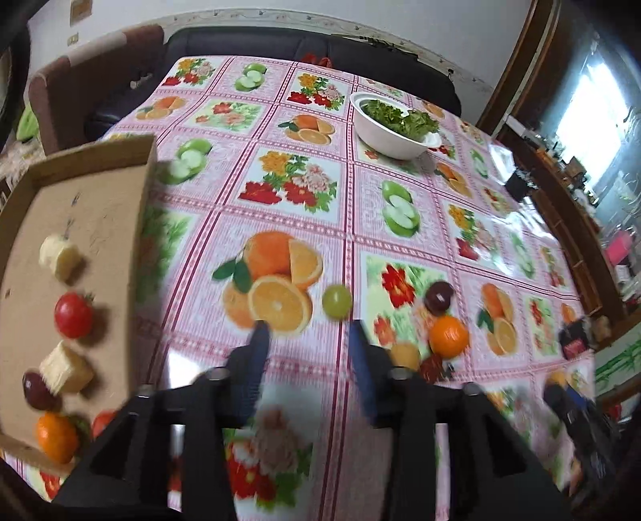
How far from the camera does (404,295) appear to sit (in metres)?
0.203

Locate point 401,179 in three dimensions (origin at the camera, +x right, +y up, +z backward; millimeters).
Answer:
(122, 109, -296)

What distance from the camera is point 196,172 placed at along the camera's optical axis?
0.757ft

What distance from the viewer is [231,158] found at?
251mm

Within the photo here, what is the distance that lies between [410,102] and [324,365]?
51.6 centimetres

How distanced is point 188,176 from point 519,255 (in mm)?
470

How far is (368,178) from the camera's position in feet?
0.914

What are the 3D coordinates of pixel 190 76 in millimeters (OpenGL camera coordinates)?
(-217, 342, -319)

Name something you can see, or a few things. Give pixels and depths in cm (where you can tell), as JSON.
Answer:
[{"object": "green grape", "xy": [337, 301], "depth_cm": 17.6}, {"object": "pale yellow chunk", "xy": [60, 257]}, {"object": "cardboard tray", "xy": [100, 217], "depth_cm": 16.8}, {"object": "red tomato", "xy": [73, 315]}, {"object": "orange fruit", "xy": [56, 438]}, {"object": "yellowish fruit", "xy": [405, 355], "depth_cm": 14.9}]

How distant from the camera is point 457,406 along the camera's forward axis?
0.061 meters

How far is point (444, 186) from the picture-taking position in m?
0.318

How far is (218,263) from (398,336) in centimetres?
15.2

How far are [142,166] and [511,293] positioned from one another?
473 millimetres

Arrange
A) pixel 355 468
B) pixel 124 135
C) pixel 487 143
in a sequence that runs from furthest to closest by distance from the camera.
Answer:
1. pixel 487 143
2. pixel 124 135
3. pixel 355 468

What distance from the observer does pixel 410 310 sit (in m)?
0.195

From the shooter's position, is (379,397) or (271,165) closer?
(379,397)

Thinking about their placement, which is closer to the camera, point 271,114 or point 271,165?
point 271,165

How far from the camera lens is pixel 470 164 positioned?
0.403m
